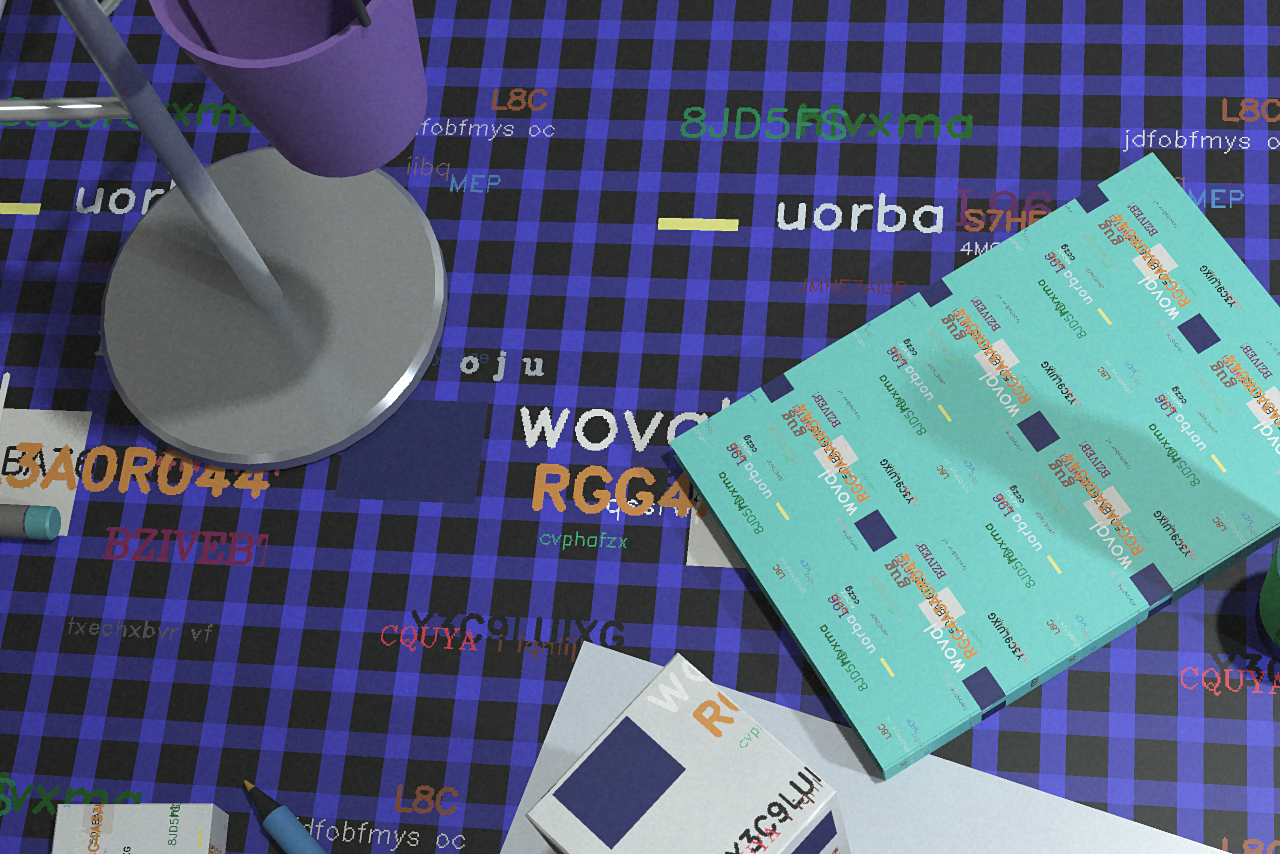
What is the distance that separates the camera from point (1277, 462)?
2.939 feet

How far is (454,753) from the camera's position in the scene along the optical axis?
2.994 ft

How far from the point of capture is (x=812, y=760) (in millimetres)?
892

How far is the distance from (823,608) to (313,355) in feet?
0.816

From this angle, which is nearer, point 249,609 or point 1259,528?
point 1259,528

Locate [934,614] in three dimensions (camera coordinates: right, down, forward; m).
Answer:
(0.116, 0.074, 0.891)

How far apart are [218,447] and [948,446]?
1.009 feet

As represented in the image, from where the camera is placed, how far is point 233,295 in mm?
992

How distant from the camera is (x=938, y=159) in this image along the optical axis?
0.986m

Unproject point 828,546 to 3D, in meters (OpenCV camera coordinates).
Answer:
(0.075, 0.048, 0.908)

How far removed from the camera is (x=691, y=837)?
68.5cm

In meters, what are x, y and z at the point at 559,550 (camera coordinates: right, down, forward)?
(-0.033, 0.051, 0.940)

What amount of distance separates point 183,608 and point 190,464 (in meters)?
0.065

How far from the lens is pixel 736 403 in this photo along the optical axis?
93.7cm

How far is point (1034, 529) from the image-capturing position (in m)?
0.899

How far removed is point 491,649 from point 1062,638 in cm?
23.0

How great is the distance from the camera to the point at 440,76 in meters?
1.037

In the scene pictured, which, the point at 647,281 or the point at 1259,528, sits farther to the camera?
the point at 647,281

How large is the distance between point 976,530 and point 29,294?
1.438ft

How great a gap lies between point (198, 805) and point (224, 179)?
287 millimetres
